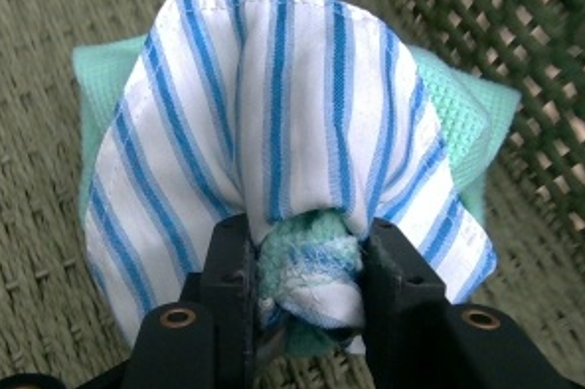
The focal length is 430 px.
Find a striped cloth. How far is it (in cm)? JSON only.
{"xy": [275, 125], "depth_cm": 9.0}
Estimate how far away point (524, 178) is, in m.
0.180
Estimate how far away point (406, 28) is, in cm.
20.1
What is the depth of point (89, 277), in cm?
15.6
